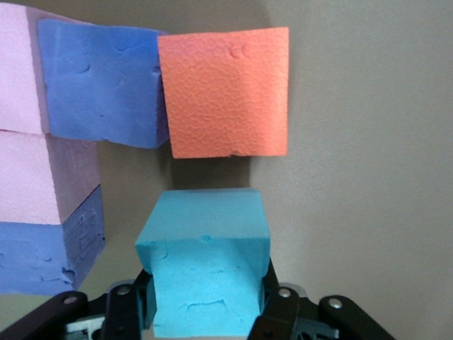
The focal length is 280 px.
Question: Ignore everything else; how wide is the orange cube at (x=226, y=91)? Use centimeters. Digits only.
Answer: 6

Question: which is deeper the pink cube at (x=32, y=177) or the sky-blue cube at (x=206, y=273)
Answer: pink cube

